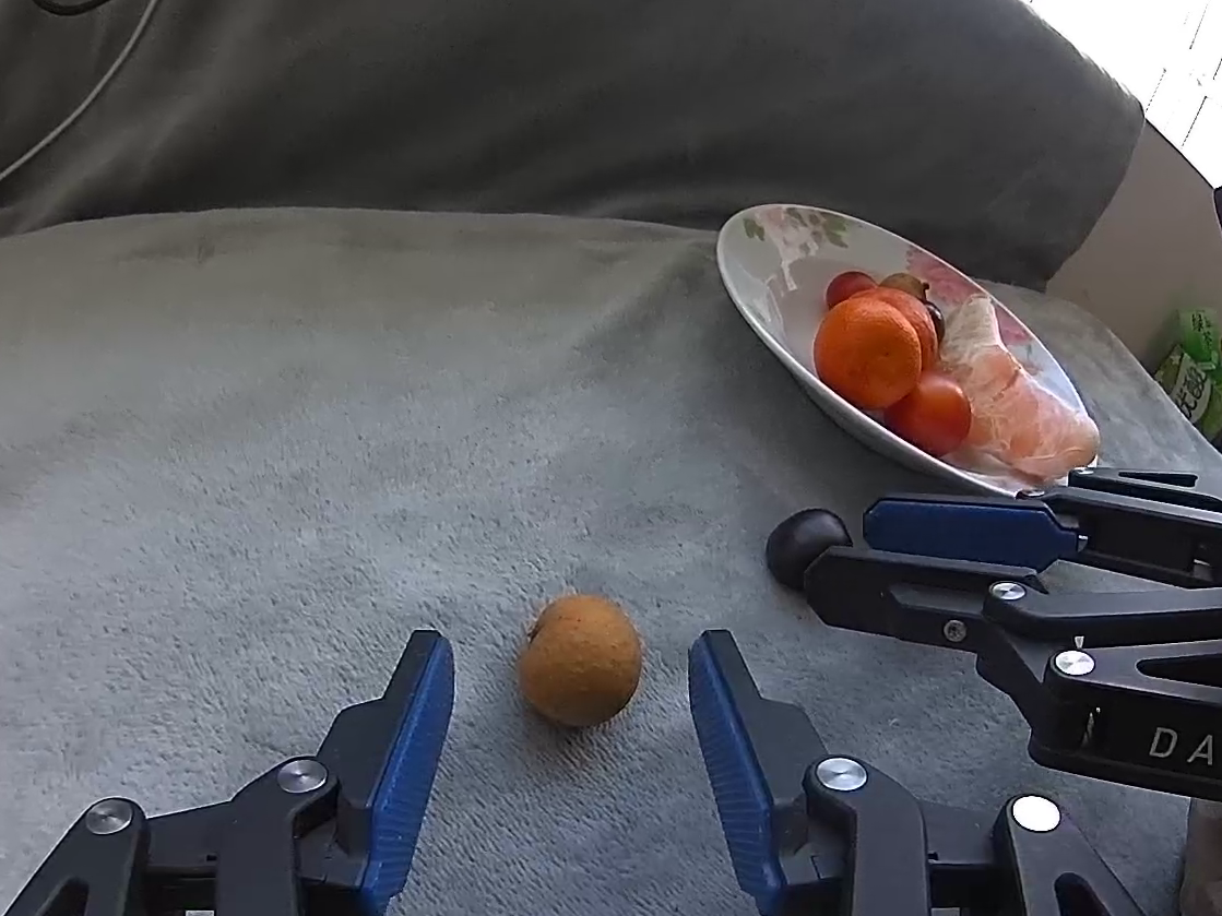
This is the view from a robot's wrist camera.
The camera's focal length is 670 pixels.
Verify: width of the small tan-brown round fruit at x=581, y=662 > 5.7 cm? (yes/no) no
